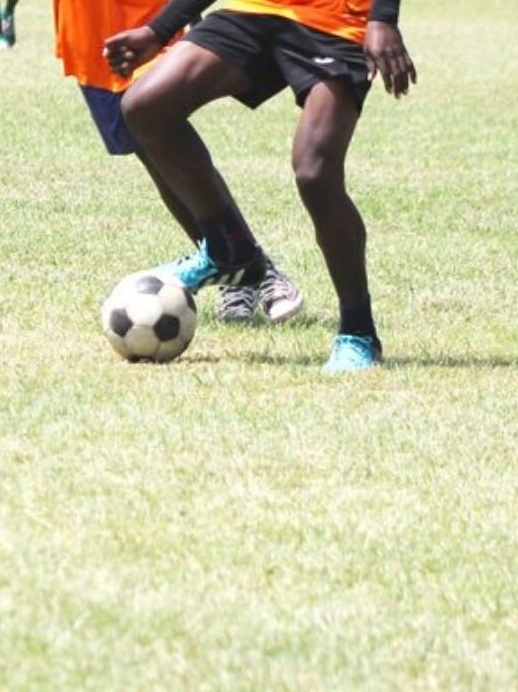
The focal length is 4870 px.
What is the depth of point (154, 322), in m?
13.633
